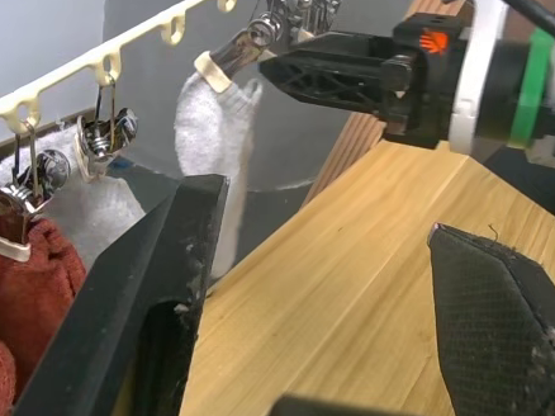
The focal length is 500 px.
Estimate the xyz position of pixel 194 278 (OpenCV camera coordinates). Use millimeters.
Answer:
(-11, 10, 69)

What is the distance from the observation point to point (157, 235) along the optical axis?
0.075m

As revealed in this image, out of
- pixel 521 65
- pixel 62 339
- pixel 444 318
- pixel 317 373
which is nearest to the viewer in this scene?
pixel 62 339

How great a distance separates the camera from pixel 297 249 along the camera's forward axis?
0.435m

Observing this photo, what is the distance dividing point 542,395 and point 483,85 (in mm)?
172

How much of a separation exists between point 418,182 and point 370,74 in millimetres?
301

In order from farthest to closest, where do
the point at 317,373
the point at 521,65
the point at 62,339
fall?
the point at 317,373
the point at 521,65
the point at 62,339

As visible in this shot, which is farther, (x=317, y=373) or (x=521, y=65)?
(x=317, y=373)

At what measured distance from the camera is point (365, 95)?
0.756ft

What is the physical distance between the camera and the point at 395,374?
1.206ft

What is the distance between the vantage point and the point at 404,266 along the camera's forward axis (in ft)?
1.432

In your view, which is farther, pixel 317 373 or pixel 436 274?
pixel 317 373

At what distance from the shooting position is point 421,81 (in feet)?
0.715

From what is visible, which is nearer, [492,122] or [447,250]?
[447,250]

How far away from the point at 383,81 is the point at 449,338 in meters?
0.151

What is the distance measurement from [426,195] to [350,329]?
173mm

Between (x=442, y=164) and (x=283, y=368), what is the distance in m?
0.285

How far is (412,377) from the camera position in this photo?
1.203ft

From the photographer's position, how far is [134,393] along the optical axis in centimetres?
6.5

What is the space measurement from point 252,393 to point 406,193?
25.3 centimetres

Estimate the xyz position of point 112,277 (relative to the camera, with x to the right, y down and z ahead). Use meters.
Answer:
(-0.023, 0.009, 0.069)

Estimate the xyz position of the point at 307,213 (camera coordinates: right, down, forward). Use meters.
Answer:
(0.027, 0.006, 0.465)

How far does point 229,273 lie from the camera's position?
406 millimetres
